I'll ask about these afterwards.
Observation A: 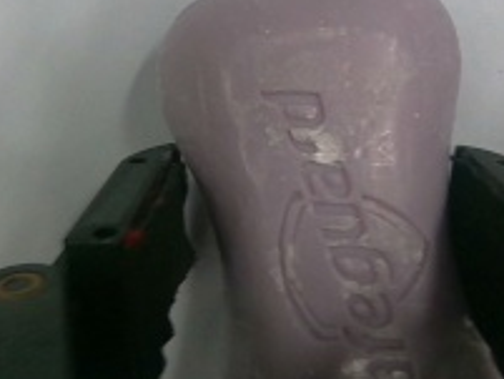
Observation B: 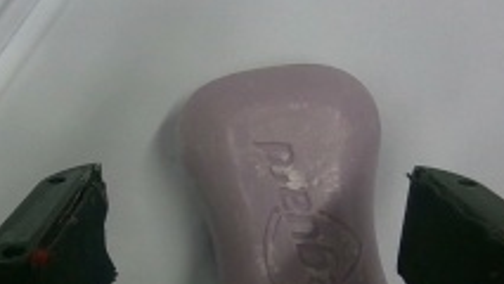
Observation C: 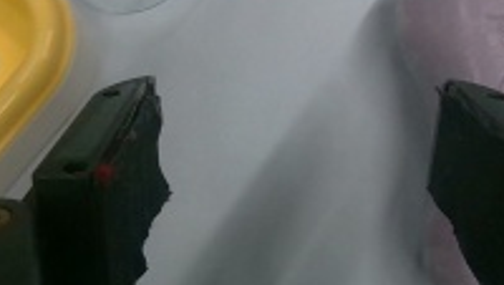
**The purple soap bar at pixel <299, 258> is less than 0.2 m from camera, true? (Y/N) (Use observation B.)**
Y

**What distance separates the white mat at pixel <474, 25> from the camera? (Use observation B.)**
About 0.162 m

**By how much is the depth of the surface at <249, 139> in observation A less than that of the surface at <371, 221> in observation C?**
0.085 m

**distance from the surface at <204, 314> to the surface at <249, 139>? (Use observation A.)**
About 0.043 m

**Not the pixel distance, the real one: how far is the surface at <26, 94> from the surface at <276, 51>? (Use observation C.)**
About 0.073 m

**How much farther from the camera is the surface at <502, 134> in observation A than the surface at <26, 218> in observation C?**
0.042 m

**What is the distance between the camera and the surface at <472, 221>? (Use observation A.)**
About 0.083 m

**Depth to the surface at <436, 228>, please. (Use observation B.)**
About 0.093 m

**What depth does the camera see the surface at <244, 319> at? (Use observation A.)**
About 0.077 m

